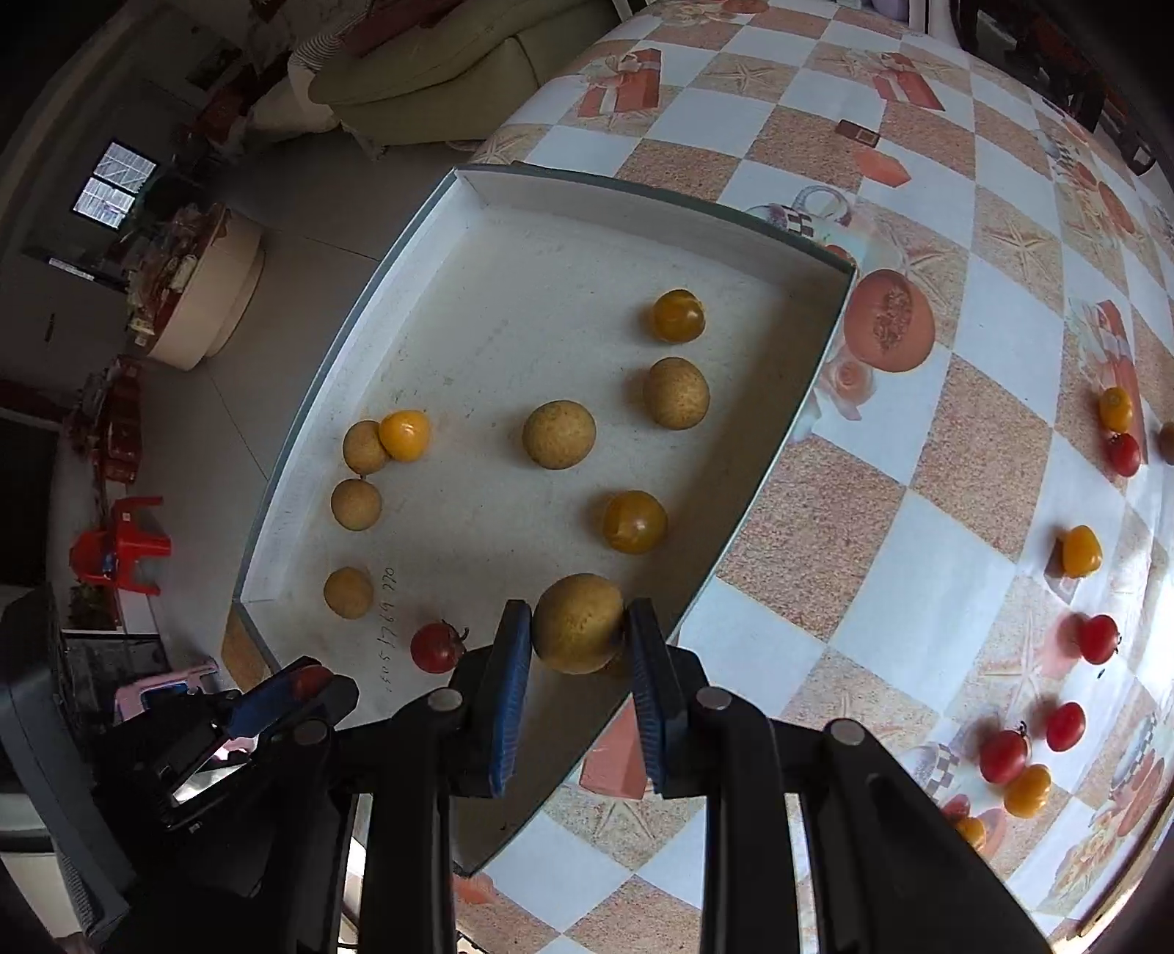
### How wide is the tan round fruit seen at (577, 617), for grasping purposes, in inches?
Probably around 0.9in.

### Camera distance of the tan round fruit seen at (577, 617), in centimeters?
It's about 11.1cm away.

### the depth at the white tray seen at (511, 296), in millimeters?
Looks like 206mm.

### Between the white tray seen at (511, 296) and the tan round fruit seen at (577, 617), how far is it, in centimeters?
roughly 16.4cm

